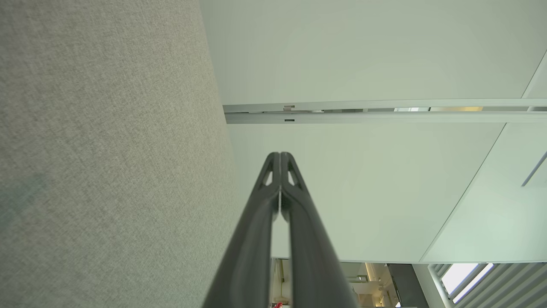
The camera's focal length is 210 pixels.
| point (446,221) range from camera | 102.4 centimeters |
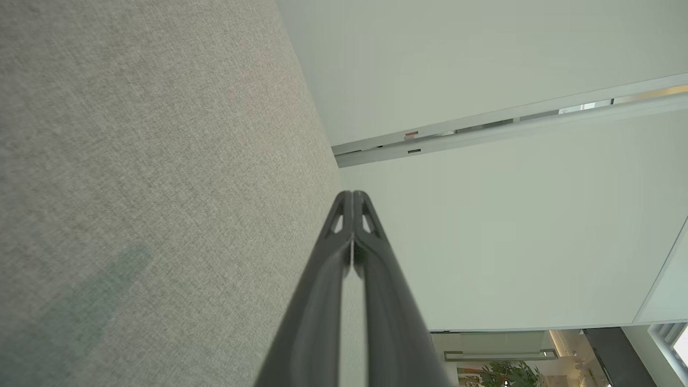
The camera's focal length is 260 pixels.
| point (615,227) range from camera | 78.6 centimeters |
